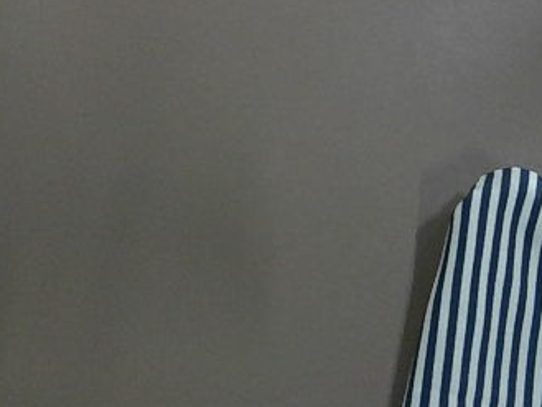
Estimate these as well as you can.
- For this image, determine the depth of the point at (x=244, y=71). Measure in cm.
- approx. 28.8 cm
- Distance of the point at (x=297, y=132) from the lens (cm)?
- approx. 28.4 cm
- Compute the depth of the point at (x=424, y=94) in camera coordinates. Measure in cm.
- approx. 29.7 cm
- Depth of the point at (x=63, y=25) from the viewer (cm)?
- approx. 28.1 cm
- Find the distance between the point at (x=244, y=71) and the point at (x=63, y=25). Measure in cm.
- approx. 6.7 cm
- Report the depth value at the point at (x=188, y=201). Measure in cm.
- approx. 26.9 cm
